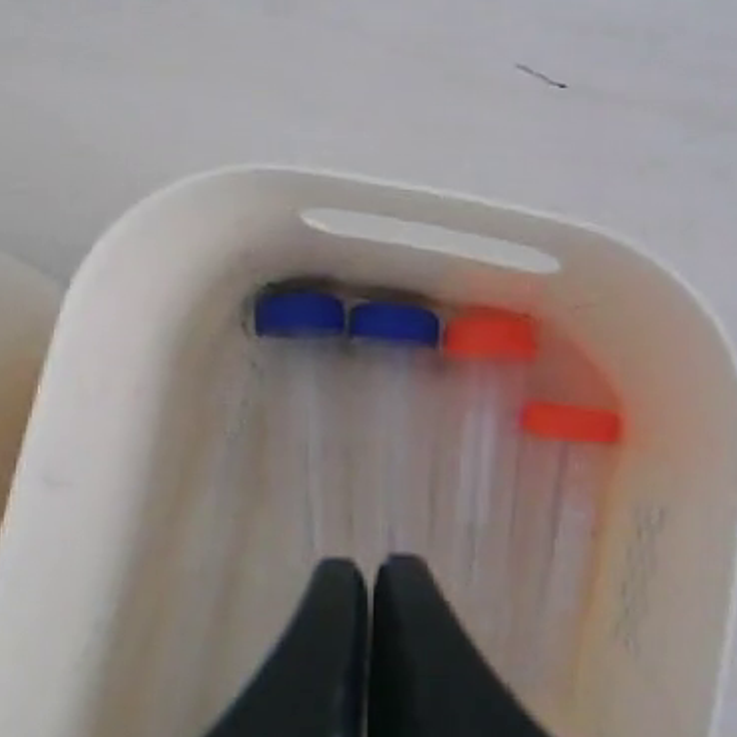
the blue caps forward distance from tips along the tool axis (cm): 25
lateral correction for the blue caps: left
